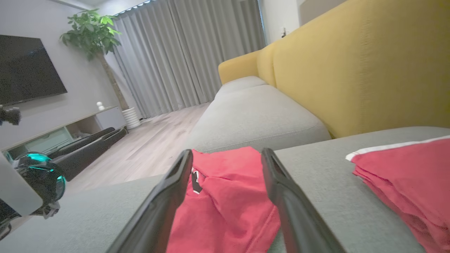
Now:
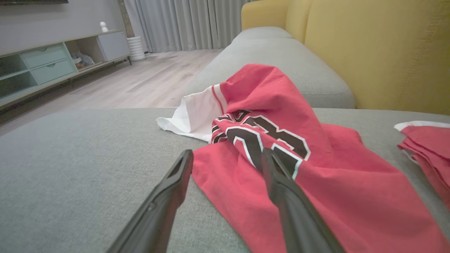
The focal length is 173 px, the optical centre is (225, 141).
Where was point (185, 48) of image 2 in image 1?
[175, 108]
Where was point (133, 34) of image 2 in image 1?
[127, 106]
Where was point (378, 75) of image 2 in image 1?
[338, 106]
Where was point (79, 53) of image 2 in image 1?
[80, 132]
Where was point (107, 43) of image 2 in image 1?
[104, 119]
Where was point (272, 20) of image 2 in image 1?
[246, 71]
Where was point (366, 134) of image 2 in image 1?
[331, 166]
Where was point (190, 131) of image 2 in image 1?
hidden
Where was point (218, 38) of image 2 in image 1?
[203, 94]
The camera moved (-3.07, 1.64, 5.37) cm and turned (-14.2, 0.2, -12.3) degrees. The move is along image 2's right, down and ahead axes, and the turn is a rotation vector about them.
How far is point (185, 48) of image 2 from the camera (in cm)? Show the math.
In image 1: (175, 108)
Lens distortion: small
Corrected for the turn = (175, 108) rotated by (14.2, -0.2, 12.3) degrees = (184, 49)
Shift in x = 184 - 185 = -1 px, too small to triangulate
Estimated depth ≈ 336.6 cm
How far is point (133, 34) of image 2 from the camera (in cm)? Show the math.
In image 1: (127, 106)
Lens distortion: small
Corrected for the turn = (127, 106) rotated by (14.2, -0.2, 12.3) degrees = (132, 35)
Shift in x = 132 - 133 = -1 px, too small to triangulate
Estimated depth ≈ 276.8 cm
